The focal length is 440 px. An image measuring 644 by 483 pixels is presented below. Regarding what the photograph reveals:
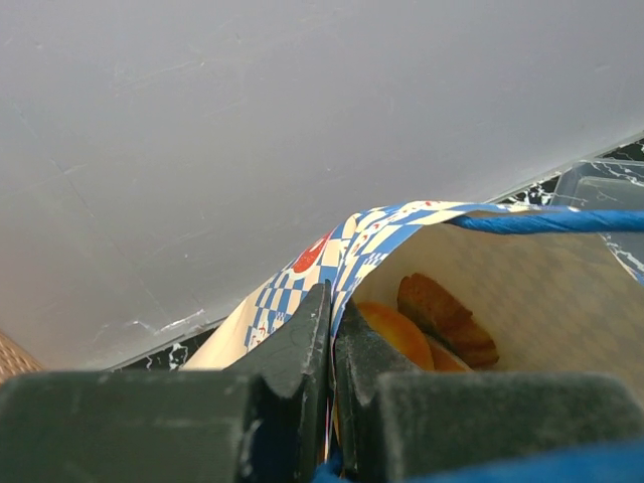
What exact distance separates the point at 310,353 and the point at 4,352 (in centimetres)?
50.7

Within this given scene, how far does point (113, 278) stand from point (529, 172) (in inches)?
21.57

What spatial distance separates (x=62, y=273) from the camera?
487 millimetres

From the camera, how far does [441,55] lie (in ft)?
1.54

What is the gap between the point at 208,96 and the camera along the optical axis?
429 mm

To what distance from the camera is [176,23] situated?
0.39 m

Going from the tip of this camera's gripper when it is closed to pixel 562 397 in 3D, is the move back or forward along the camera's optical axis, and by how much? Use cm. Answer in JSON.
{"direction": "back", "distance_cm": 11.7}

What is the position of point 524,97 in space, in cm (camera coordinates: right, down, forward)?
(25.0, -17.7, 52.5)

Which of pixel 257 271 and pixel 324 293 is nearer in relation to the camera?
pixel 324 293

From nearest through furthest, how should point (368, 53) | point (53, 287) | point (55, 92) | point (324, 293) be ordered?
1. point (324, 293)
2. point (55, 92)
3. point (368, 53)
4. point (53, 287)

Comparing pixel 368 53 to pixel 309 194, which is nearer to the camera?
pixel 368 53

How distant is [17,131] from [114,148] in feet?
0.26

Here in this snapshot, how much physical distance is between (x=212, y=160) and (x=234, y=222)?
80 millimetres

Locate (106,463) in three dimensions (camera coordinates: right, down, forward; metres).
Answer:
(-0.015, 0.016, 0.031)

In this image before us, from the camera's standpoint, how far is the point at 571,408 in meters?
0.03

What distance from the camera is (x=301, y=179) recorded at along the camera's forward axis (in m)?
0.50

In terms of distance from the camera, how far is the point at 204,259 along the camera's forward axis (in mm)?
526

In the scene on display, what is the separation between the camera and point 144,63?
40.0 cm

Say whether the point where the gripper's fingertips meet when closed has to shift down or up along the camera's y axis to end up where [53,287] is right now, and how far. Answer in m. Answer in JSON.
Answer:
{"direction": "down", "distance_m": 0.031}

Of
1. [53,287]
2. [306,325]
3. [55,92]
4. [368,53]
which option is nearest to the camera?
[306,325]

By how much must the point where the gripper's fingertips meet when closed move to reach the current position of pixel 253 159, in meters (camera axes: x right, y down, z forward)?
(-0.077, -0.109, 0.327)

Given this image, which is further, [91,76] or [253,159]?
[253,159]

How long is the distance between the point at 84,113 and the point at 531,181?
535mm

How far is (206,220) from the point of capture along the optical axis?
1.641ft

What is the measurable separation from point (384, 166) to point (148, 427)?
20.08 inches

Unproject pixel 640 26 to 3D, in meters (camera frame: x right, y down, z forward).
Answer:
(0.390, -0.263, 0.514)

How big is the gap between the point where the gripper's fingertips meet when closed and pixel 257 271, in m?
0.41
